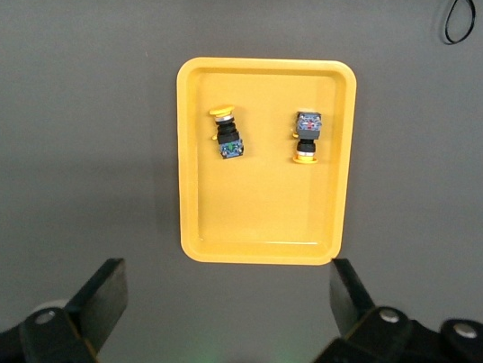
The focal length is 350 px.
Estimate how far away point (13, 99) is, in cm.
55.8
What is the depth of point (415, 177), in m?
0.571
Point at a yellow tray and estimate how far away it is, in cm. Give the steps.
Position in the image: (258, 207)
Edges: (261, 262), (267, 59)
Apparent size = sqrt((267 - 261)^2 + (262 - 59)^2) = 203 px
True size ≈ 33.2 cm
Distance = focal length * true size / apparent size = 350 * 33.2 / 203 = 57.2 cm
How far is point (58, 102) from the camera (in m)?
0.557
